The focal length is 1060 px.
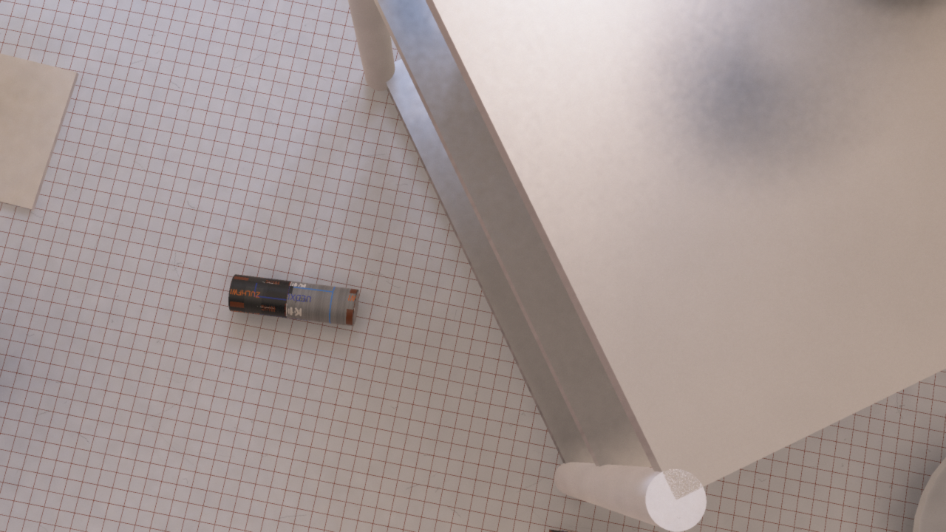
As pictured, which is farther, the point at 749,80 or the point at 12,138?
the point at 12,138

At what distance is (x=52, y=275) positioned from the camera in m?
0.60

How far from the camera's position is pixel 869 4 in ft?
1.14

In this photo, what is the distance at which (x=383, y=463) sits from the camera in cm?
59.0

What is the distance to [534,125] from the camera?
1.105 feet

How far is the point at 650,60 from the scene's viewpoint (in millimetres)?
341

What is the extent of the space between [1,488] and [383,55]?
0.32 meters

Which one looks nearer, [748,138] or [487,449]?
[748,138]

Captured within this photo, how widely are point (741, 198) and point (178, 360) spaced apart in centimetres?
37.2

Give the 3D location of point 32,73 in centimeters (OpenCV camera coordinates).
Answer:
(-25.9, -11.3, 62.2)

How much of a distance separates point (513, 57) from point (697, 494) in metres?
0.15

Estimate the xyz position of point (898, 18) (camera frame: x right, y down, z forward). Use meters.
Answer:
(0.139, -0.081, 0.346)

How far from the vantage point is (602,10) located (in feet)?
1.13

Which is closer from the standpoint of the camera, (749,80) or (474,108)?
(749,80)

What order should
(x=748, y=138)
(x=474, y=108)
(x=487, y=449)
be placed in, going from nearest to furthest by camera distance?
(x=748, y=138), (x=474, y=108), (x=487, y=449)

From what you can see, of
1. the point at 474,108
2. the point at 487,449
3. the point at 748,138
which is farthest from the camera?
the point at 487,449

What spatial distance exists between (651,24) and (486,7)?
54 millimetres

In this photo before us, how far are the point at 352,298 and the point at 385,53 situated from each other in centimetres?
13.5

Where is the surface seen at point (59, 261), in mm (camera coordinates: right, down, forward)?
(-237, -2, 606)

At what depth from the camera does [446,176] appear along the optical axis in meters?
0.61

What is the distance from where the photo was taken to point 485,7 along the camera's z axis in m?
0.34

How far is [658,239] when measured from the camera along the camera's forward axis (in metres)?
0.33

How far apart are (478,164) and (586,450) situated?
7.60 inches
